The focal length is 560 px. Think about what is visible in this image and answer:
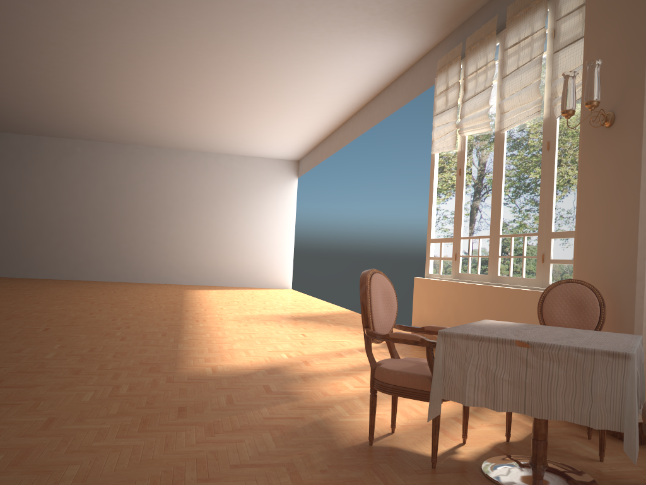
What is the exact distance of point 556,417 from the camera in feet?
7.34

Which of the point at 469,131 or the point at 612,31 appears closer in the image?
the point at 612,31

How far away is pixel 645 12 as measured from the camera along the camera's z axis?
10.8 ft

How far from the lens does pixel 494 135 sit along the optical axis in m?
5.90

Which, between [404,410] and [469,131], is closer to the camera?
[404,410]

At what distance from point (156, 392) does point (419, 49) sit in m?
6.10

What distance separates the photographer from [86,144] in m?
16.0

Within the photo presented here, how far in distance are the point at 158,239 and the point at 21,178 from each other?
159 inches

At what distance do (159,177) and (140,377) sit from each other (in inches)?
515

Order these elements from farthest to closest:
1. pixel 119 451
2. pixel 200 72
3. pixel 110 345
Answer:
1. pixel 200 72
2. pixel 110 345
3. pixel 119 451

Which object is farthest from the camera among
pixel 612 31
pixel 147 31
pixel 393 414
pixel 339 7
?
pixel 147 31

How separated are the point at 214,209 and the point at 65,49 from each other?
8.40 metres

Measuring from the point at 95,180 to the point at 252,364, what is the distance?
42.3 feet

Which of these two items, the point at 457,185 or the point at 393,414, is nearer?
the point at 393,414

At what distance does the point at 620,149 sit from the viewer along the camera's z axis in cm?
344

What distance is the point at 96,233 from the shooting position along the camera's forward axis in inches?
632

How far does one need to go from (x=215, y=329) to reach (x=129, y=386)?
325 centimetres

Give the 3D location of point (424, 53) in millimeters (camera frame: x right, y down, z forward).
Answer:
(1454, -2811, 8032)

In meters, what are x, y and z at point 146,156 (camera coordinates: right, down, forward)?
(-5.17, -2.72, 16.40)

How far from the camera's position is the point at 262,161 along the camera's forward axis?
17.2 metres

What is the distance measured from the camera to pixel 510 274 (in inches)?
214

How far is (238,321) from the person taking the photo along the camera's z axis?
8138 millimetres

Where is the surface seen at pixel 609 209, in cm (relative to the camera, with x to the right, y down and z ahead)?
(179, -25, 350)
